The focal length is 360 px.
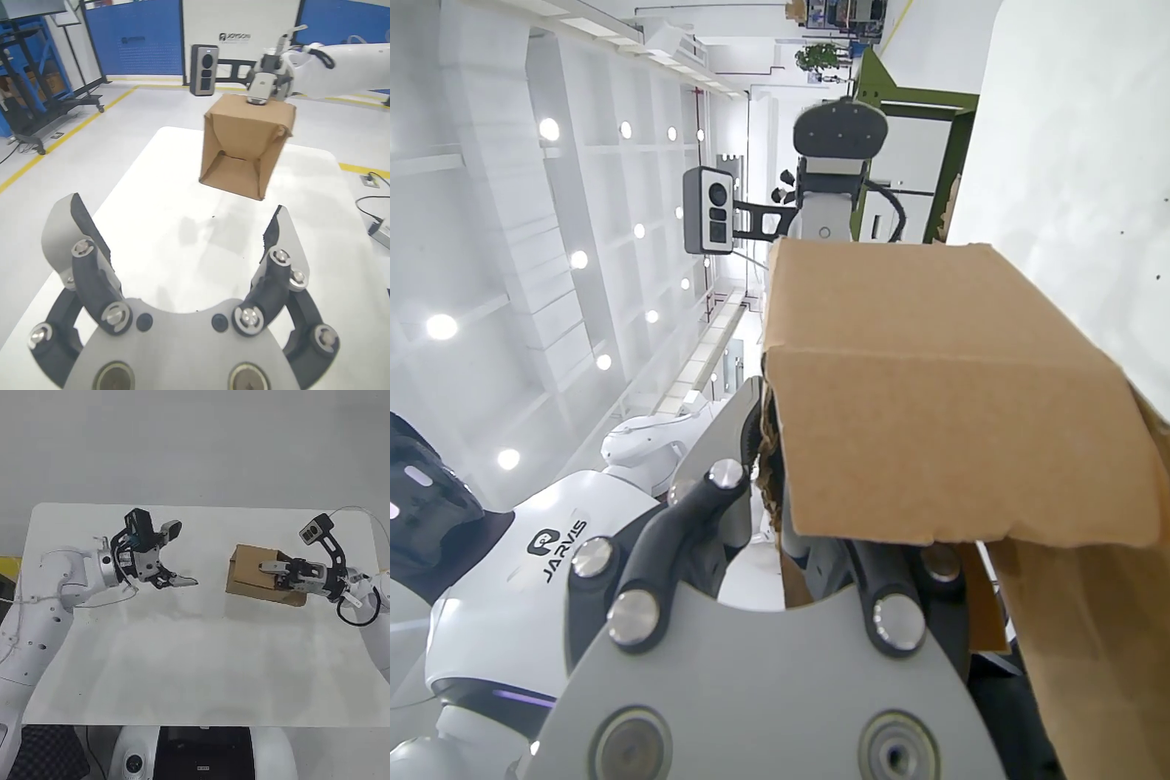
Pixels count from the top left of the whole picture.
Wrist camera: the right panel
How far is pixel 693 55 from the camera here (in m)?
4.456

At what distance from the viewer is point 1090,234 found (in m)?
0.270

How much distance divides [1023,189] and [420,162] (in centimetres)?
473.5

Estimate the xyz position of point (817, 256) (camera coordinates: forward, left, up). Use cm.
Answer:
(10.9, -1.1, 4.2)

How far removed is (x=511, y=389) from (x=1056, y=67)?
16.283 feet

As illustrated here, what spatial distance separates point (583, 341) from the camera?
4609mm

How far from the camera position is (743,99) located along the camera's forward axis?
5596 millimetres

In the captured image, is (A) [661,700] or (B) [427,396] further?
(B) [427,396]

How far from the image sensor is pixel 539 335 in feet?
13.147

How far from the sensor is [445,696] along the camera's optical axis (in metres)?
0.317

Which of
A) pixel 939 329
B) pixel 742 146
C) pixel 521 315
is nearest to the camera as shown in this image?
pixel 939 329

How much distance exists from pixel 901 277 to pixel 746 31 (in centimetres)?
590.9

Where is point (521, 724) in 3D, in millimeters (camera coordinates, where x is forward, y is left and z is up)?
(326, 259, -336)

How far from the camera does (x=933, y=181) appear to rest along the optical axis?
3.567 ft

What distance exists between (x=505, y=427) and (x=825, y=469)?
4.932m

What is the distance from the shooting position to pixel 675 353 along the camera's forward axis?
20.721 ft

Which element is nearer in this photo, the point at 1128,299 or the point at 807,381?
the point at 807,381
